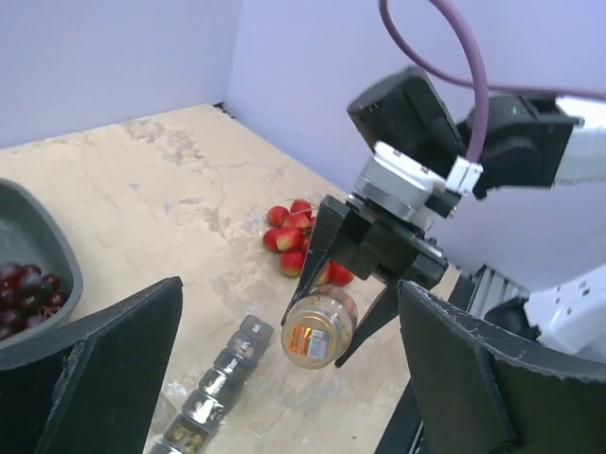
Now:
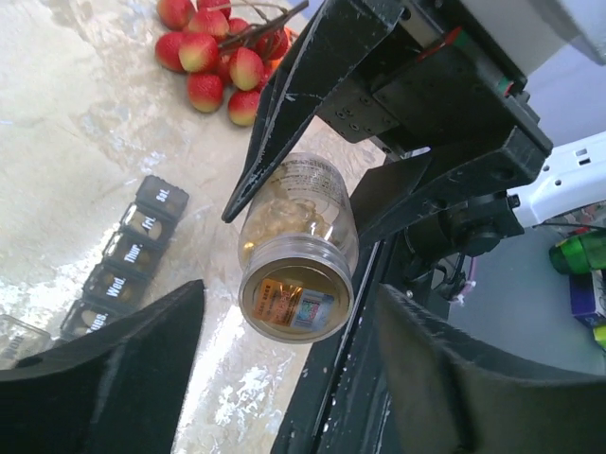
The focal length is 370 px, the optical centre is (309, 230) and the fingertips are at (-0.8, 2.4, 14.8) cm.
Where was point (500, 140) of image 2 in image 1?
[412, 262]
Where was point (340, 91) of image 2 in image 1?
[340, 248]
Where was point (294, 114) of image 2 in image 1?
[313, 260]
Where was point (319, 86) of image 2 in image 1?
[323, 244]
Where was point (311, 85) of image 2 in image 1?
[319, 244]
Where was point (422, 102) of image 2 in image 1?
[381, 252]
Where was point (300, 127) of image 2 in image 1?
[317, 266]
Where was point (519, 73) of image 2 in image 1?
[418, 228]
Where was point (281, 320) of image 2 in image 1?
[303, 351]
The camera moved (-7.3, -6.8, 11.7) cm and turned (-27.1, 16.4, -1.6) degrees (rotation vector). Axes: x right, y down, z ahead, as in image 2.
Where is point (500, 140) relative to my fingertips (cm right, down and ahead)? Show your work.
Match in image 1: (412, 262)
Lens distortion: small
Without the rotation = (412, 262) rotated by (27.1, -16.4, 1.6) degrees = (307, 82)
Parallax in x = 307 − 500 = -193 px
Pixels from centre = 307 − 309 = -2 px
Depth = (focal length × move right − pixels from centre × move ahead) / parallax = (370 × (-7.3) − (-2) × 11.7) / (-193) = (-2701 − (-23.4)) / (-193) = -2677.6 / (-193) = 13.9 cm
Right of the camera = (x − centre x) × depth / focal length = (500 − 309) × 13.9 / 370 = 7.2 cm
Down from the camera = (y − centre y) × depth / focal length = (140 − 230) × 13.9 / 370 = -3.4 cm
Offset = (right, down, depth) − fingertips = (7.2, -3.4, 13.9) − (-0.8, 2.4, 14.8) = (8.0, -5.8, -0.9) cm
Between the fingers? no
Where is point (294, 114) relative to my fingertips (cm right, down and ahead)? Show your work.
Match in image 1: (313, 260)
Lens distortion: small
Without the rotation = (313, 260) rotated by (27.1, -16.4, 1.6) degrees = (200, 72)
Parallax in x = 200 − 294 = -94 px
Pixels from centre = 200 − 309 = -109 px
Depth = (focal length × move right − pixels from centre × move ahead) / parallax = (370 × (-7.3) − (-109) × 11.7) / (-94) = (-2701 − (-1275.3)) / (-94) = -1425.7 / (-94) = 15.2 cm
Right of the camera = (x − centre x) × depth / focal length = (294 − 309) × 15.2 / 370 = -0.6 cm
Down from the camera = (y − centre y) × depth / focal length = (114 − 230) × 15.2 / 370 = -4.8 cm
Offset = (right, down, depth) − fingertips = (-0.6, -4.8, 15.2) − (-0.8, 2.4, 14.8) = (0.2, -7.2, 0.4) cm
Between the fingers? no
